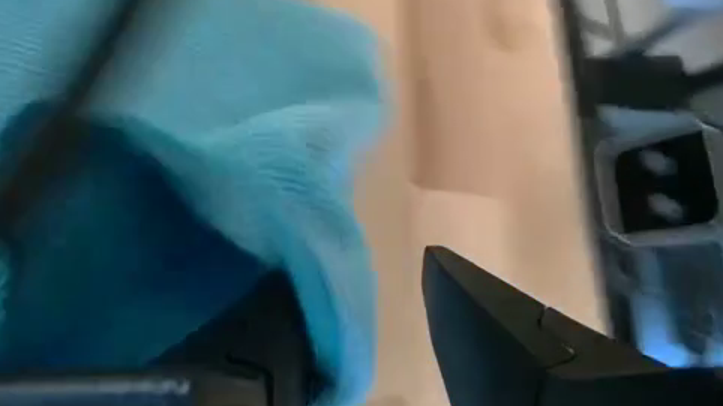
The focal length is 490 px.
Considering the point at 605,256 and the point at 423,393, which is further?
the point at 605,256

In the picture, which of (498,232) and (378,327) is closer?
(378,327)

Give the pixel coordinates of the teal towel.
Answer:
(338, 316)

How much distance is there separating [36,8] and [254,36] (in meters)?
0.059

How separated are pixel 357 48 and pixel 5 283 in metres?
0.122

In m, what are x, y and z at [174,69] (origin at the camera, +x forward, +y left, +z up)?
(0.136, 0.054, 0.039)

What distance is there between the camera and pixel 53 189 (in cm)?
11.4

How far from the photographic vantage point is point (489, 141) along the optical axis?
19.5cm

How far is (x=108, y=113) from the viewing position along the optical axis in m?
0.125

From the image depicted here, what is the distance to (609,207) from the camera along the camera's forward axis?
0.219 m

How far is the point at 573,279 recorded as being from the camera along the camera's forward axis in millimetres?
200

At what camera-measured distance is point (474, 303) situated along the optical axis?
7.9 centimetres

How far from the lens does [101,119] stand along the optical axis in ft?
0.405

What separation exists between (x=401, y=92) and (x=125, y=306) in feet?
0.380

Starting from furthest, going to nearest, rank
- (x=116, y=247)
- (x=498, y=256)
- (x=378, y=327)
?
(x=498, y=256) → (x=378, y=327) → (x=116, y=247)

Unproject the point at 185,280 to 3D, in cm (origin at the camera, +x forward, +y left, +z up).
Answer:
(12.4, 4.6, -2.0)

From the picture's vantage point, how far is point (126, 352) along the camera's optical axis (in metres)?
0.114

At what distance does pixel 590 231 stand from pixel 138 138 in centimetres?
18.1
